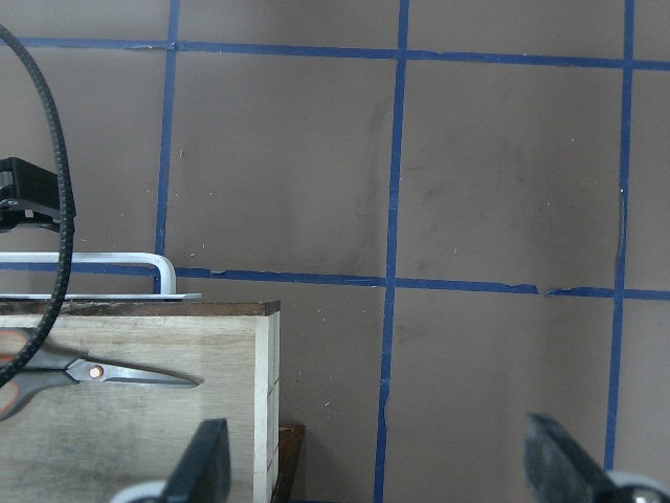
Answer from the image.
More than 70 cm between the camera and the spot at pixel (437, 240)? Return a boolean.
false

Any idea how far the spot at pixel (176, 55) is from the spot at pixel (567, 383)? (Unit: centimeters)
53.6 cm or so.

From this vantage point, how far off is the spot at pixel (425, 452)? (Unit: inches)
Approximately 20.1 in.

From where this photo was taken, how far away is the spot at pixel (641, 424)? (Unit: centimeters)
The camera is 50.6 cm from the spot at pixel (641, 424).

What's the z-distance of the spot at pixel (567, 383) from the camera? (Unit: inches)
20.0 in or so.

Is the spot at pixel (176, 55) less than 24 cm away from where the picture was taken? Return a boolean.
false

